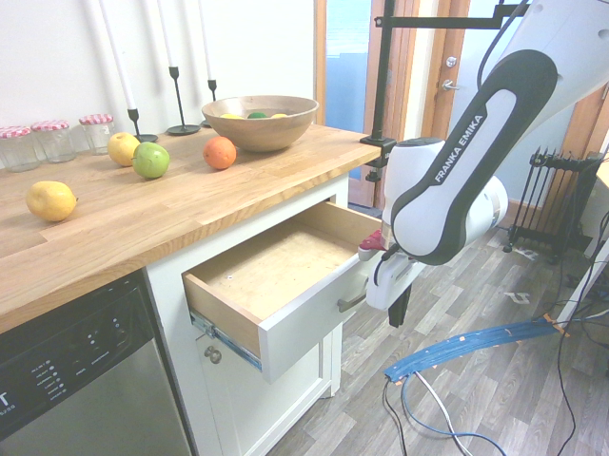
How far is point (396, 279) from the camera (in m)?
0.591
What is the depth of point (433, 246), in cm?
43.7
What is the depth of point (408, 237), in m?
0.454
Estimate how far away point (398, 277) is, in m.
0.596
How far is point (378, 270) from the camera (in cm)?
55.5
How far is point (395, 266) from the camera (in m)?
0.568
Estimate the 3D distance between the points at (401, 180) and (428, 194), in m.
0.113
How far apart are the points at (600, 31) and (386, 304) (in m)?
0.407
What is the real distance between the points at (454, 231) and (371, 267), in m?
0.175
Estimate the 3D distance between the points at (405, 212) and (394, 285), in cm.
17.1
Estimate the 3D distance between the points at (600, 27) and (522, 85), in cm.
7.4
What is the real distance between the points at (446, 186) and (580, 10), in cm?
19.0
